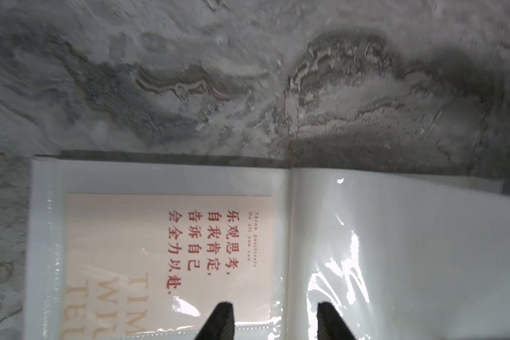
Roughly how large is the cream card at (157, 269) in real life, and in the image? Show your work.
True size ≈ 14.5 cm
Edge pixels: (65, 268), (272, 271)
Apparent size = sqrt((272 - 65)^2 + (271 - 268)^2) = 207 px
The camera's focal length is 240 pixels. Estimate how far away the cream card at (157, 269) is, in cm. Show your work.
Depth = focal length * true size / apparent size = 240 * 14.5 / 207 = 16.8 cm
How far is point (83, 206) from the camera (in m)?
0.169
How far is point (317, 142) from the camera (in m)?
0.216
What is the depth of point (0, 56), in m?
0.169
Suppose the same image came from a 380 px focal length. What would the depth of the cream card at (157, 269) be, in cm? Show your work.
Depth = focal length * true size / apparent size = 380 * 14.5 / 207 = 26.6 cm
